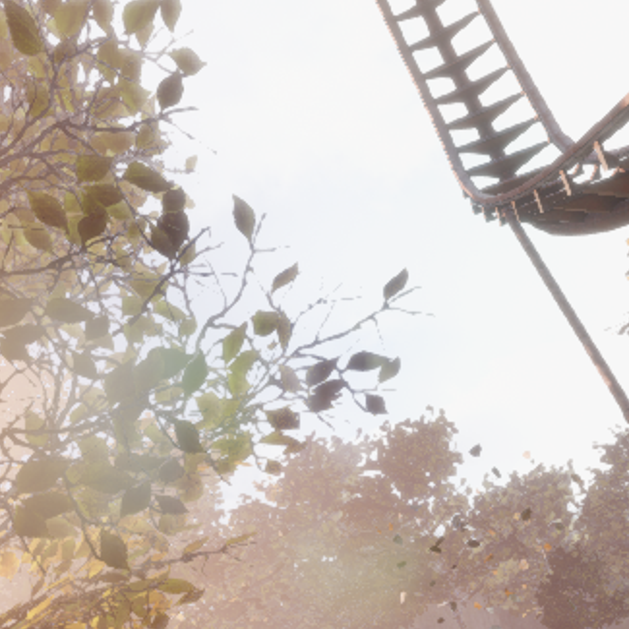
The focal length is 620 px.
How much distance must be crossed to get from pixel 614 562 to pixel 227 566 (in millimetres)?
38243

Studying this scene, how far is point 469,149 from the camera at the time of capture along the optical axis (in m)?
14.5

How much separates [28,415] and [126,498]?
182 centimetres

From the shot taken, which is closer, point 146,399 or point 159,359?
point 159,359

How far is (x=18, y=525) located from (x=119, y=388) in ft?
6.49

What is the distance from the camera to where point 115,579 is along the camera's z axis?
39.4ft

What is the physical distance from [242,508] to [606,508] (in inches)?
1661

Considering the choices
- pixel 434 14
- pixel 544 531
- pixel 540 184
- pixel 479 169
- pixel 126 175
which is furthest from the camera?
pixel 544 531

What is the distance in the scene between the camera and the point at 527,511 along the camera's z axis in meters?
14.9

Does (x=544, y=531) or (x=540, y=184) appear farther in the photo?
(x=544, y=531)

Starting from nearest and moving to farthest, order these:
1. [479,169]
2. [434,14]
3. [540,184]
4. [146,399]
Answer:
[146,399]
[540,184]
[479,169]
[434,14]

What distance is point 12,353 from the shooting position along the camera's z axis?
5672 mm

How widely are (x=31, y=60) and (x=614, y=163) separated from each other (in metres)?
8.74

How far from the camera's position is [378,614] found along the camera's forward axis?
72.6 meters

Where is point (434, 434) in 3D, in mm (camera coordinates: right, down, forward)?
(11776, 11884, 58642)

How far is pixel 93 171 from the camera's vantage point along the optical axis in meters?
5.88

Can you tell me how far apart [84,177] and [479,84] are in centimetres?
1192

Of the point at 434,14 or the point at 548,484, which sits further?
the point at 548,484

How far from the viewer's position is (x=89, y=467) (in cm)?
710

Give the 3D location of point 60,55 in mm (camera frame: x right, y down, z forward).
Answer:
(-2262, -2290, 5999)

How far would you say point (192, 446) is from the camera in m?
7.38

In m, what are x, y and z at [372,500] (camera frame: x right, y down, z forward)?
(5.94, 18.85, 60.20)

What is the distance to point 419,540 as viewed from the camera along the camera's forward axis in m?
50.4
